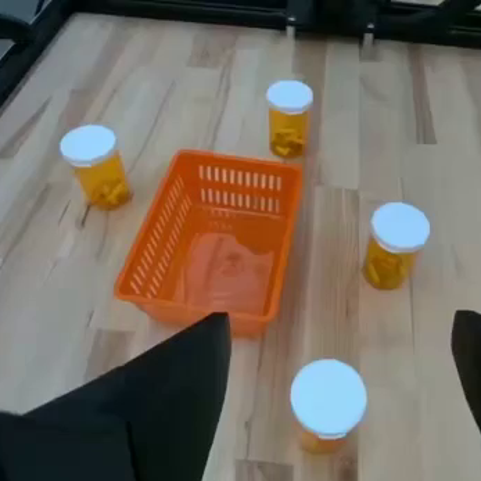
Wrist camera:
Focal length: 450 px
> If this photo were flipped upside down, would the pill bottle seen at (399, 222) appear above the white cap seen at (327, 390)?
No.
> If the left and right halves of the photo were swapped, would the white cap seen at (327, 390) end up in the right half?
No.
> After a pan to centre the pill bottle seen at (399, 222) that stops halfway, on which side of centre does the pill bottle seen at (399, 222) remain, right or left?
Right.
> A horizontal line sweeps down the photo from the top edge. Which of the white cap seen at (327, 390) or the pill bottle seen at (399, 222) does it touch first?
The pill bottle.
